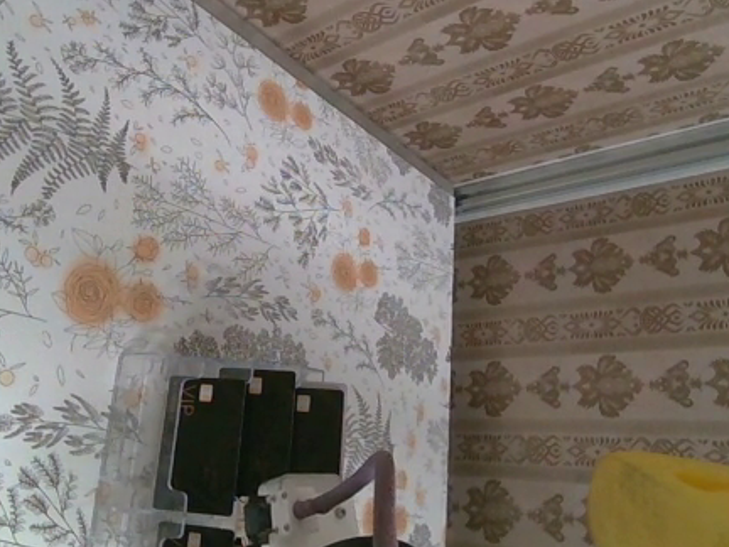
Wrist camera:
> farther from camera: the point at (670, 64) than the point at (243, 152)?
[A] Yes [B] No
A
> Give me the range from the camera to the point at (680, 110).
[A] 489 millimeters [B] 725 millimeters
B
> distance camera the point at (296, 83)
[A] 636 millimeters [B] 432 millimeters
A
> For the point at (490, 36) and the point at (166, 100), whose distance to the camera is larger?
[A] the point at (166, 100) [B] the point at (490, 36)
B
> How far away does the point at (225, 507) sit from the point where this was shot?
[A] 410 millimeters [B] 255 millimeters
A
